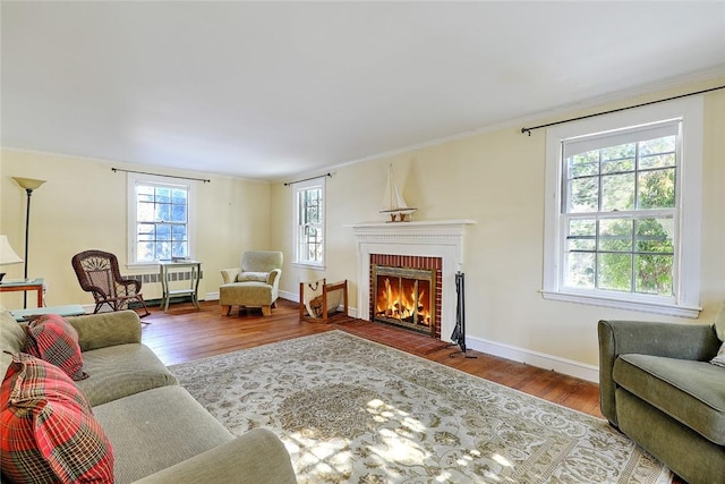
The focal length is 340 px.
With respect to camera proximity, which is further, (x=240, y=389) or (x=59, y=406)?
(x=240, y=389)

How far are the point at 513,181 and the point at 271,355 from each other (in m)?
2.86

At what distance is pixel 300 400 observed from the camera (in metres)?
2.38

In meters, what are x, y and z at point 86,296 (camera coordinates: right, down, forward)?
(-3.98, 0.78, 4.94)

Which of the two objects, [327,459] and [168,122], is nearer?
[327,459]

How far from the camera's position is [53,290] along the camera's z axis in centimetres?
472

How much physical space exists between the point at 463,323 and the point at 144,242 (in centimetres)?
500

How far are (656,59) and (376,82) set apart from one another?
1.81 m

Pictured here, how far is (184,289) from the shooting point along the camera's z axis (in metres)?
5.77

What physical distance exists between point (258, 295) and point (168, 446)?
393cm

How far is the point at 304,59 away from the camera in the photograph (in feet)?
7.24

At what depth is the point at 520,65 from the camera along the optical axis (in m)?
2.28

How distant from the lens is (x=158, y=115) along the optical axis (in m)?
3.19

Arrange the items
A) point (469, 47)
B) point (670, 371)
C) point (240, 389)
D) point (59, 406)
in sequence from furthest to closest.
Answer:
1. point (240, 389)
2. point (469, 47)
3. point (670, 371)
4. point (59, 406)

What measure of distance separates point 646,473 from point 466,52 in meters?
2.47

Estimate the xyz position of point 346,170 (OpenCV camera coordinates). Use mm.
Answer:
(-249, -1080, 5184)

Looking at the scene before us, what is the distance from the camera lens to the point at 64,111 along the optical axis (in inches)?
123

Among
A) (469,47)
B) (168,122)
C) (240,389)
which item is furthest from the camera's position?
(168,122)

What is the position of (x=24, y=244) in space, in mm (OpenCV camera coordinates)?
(-4445, 30, 4504)

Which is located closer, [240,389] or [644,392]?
[644,392]

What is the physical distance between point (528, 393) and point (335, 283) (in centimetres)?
301

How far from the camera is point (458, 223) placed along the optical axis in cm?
365

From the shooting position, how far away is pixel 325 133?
3748 mm
